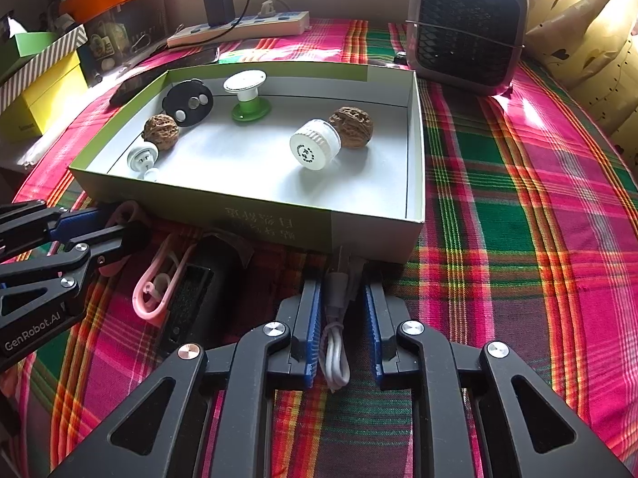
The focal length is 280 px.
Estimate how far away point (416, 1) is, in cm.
20.8
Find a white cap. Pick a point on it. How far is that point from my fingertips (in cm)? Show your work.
Where the fingertips would meet: pixel (341, 281), depth ≈ 12.9 cm
White cap: pixel (317, 142), depth ≈ 15.5 cm
Forward = object depth - fingertip depth = 15.5 - 12.9 = 2.6 cm
Right of the fingertips ≈ -1.4 cm
Down from the fingertips ≈ -7.1 cm
Distance = sqrt(forward^2 + right^2 + down^2) = sqrt(2.6^2 + (-1.4)^2 + (-7.1)^2) = 7.7 cm
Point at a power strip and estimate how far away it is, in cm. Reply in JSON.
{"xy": [284, 24], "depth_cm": 35.7}
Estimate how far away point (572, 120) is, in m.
0.248
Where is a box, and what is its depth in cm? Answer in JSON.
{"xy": [228, 175], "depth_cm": 17.3}
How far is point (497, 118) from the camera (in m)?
0.224
